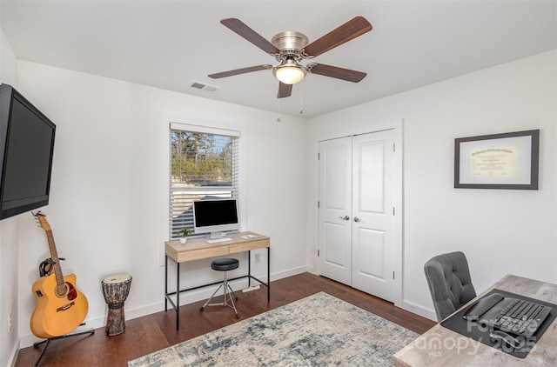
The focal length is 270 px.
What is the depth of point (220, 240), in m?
3.21
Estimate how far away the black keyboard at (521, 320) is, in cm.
140.3
